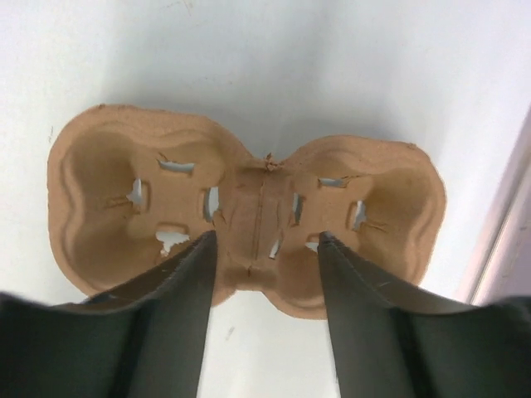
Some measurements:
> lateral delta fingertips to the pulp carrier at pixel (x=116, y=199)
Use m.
0.088 left
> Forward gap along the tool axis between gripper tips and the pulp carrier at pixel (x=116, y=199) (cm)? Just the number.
3.8
